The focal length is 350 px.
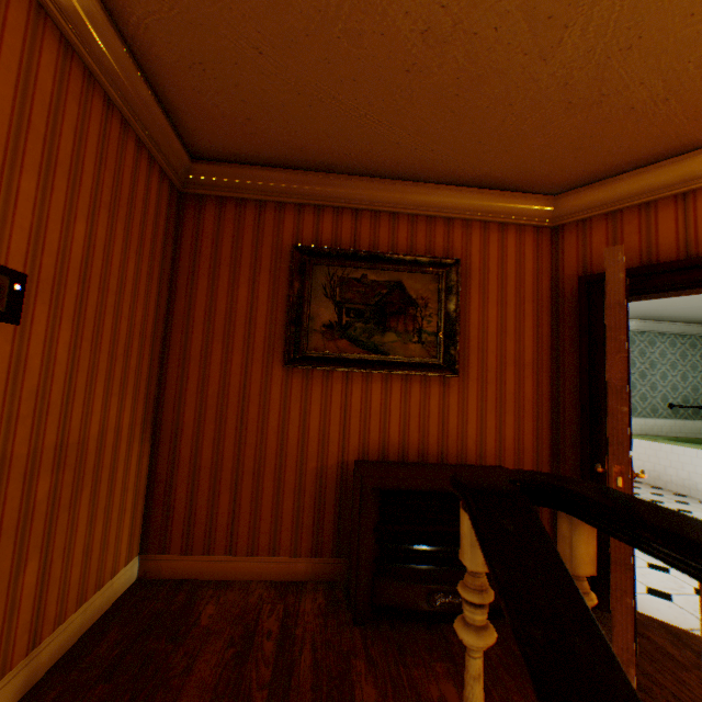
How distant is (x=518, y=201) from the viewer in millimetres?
3008

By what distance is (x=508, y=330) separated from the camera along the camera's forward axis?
9.80ft

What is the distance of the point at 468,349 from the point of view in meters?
2.94

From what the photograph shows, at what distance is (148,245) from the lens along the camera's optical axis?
2436 mm

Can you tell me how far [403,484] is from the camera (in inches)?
90.2

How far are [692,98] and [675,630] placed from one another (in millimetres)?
3291

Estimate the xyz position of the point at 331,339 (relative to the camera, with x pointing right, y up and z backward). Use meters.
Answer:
(-0.16, 0.09, -2.84)

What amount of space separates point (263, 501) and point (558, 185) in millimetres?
3463

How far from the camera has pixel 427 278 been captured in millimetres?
2955

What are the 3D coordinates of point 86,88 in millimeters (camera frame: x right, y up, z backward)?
(-1318, 1307, -1746)

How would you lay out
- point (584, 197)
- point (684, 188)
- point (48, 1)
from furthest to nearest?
1. point (584, 197)
2. point (684, 188)
3. point (48, 1)

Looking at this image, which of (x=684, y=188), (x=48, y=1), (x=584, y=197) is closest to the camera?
(x=48, y=1)

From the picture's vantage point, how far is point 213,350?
2773mm

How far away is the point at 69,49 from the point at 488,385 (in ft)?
10.6

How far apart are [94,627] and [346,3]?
353cm

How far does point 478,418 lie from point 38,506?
2803 millimetres

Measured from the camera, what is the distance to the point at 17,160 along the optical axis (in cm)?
139

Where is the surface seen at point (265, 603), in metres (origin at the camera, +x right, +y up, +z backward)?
(-0.57, -1.69, -2.34)

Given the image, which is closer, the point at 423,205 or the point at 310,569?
the point at 310,569

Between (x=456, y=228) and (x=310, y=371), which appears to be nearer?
(x=310, y=371)

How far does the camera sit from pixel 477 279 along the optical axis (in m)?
3.01

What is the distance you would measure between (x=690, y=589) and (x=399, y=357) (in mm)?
3000
